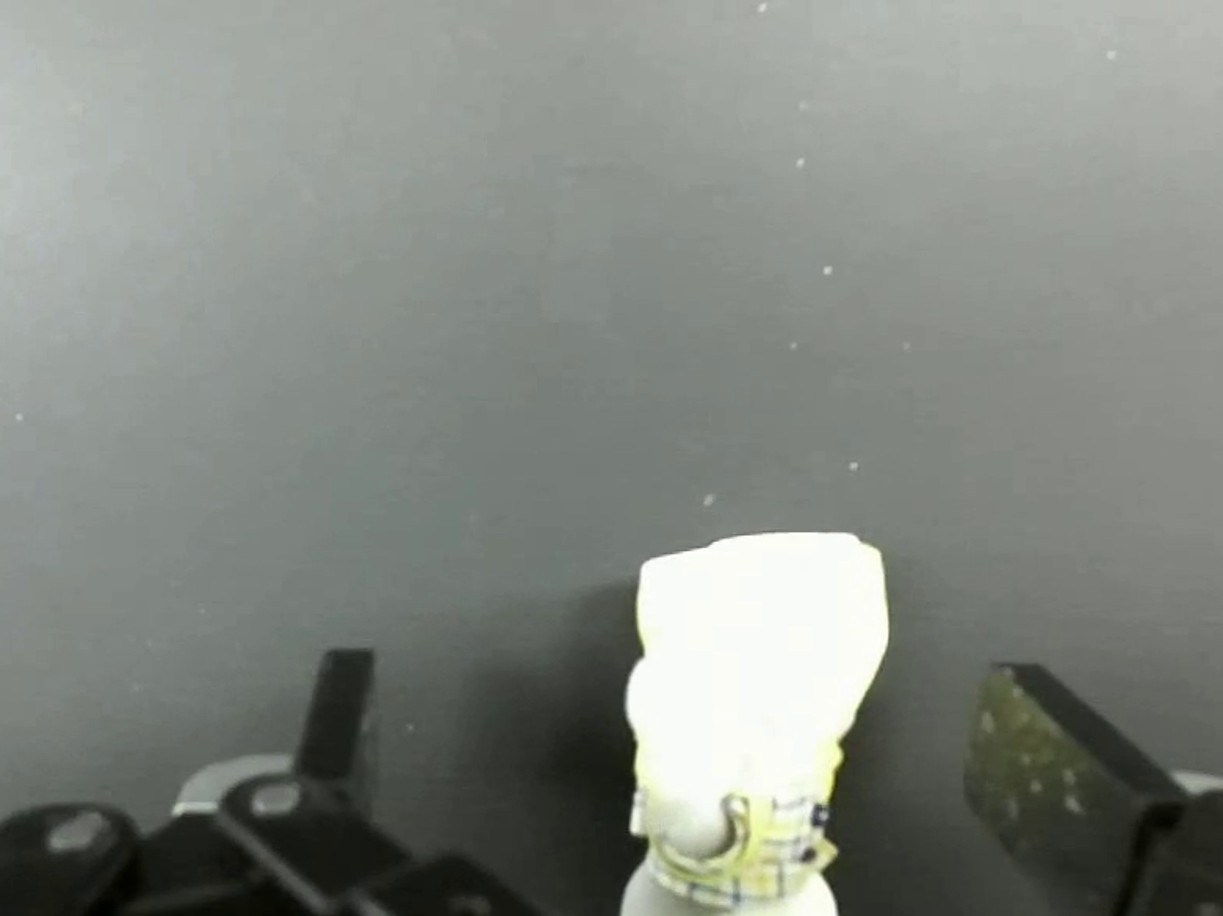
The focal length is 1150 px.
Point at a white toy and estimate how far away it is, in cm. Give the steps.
Pixel: (760, 675)
Edges: (628, 720), (841, 745)
Apparent size = √((841 - 628)² + (745 - 720)²) = 214 px
Real size ≈ 3.3 cm
Distance from the camera = focal length × real size / apparent size = 1150 × 3.3 / 214 = 17.7 cm
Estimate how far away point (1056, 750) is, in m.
0.140
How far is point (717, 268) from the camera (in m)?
0.187
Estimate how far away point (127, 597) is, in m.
0.195
